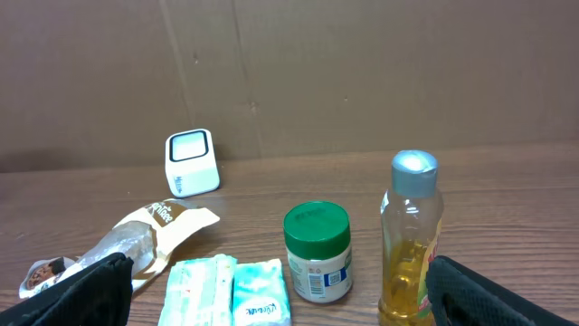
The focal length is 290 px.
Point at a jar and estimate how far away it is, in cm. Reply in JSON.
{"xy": [317, 222], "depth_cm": 27.9}
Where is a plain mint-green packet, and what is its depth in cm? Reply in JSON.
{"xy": [260, 292], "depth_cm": 28.0}
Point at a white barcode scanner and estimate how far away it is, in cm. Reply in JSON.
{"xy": [192, 172], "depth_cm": 52.0}
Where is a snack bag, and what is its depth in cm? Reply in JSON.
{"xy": [147, 234], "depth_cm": 36.7}
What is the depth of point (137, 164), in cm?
73.5
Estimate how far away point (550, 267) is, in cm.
29.6
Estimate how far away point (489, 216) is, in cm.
37.7
